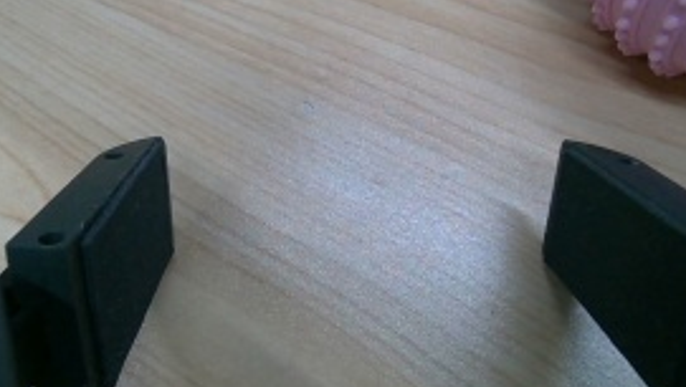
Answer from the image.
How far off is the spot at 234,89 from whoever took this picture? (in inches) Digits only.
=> 4.7
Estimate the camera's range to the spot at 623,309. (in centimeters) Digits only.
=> 7.7
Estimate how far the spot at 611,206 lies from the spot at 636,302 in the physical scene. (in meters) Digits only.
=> 0.013
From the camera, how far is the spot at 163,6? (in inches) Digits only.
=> 5.0
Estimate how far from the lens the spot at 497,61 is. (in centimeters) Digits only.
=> 12.4
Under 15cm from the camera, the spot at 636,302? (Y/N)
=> Y
